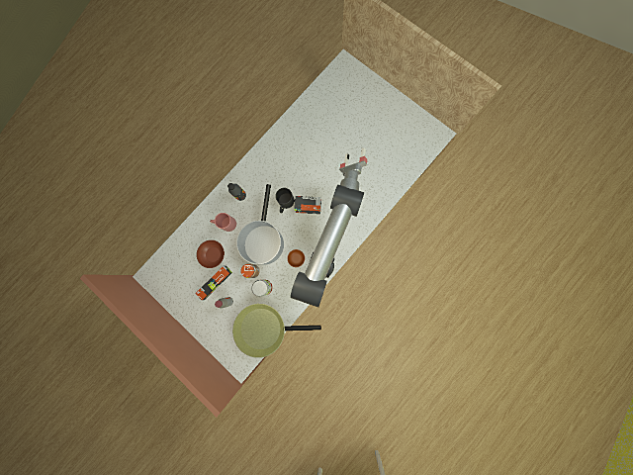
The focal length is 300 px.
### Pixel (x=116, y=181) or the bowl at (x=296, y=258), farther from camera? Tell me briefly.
pixel (x=116, y=181)

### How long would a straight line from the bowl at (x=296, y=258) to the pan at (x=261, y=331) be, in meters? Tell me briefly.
About 0.37 m.

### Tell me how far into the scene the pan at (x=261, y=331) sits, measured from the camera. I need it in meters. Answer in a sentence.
Its depth is about 1.39 m.

